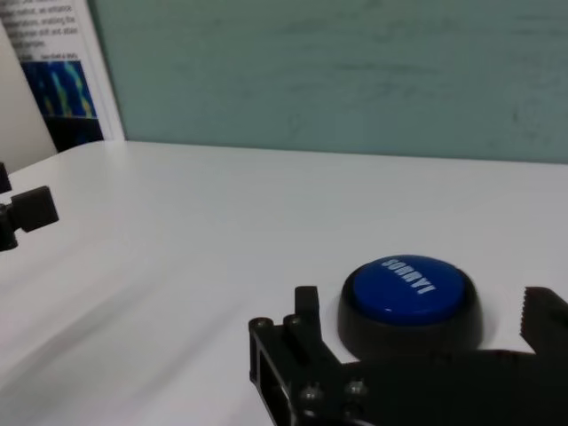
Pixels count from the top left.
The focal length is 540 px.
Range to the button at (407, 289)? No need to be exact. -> The distance between the lens and the button at (407, 289) is 12 in.
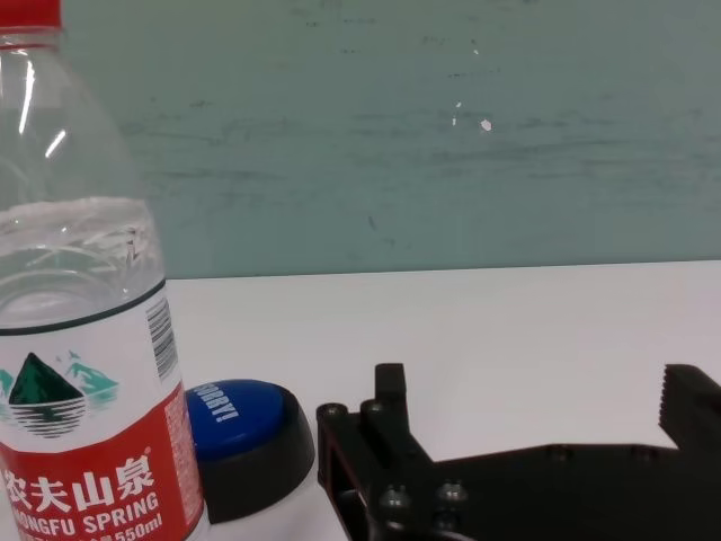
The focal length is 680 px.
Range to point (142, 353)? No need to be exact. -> The distance between the lens and point (142, 353) is 9 in.
